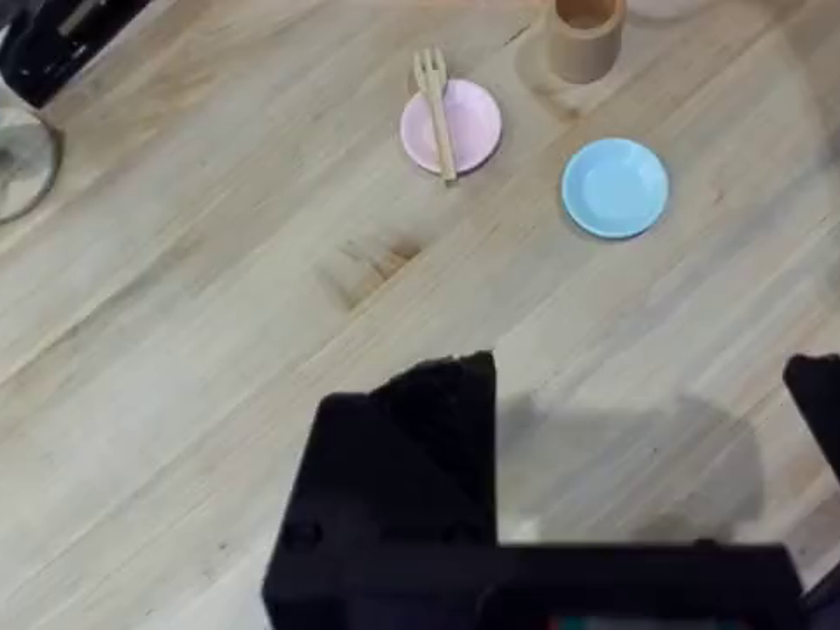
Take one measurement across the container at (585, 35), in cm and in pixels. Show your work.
Real size ≈ 5.6 cm
Opposite edges: (545, 42), (620, 42)
Size in pixels = 620 − 545 = 75 px
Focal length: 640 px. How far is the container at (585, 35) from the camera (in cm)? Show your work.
Depth = focal length × real size / size in pixels = 640 × 5.6 / 75 = 47.8 cm
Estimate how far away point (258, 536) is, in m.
0.455
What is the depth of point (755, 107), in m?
0.493
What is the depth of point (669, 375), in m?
0.458
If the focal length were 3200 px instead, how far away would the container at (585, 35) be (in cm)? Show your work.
Depth = focal length × real size / size in pixels = 3200 × 5.6 / 75 = 238.9 cm
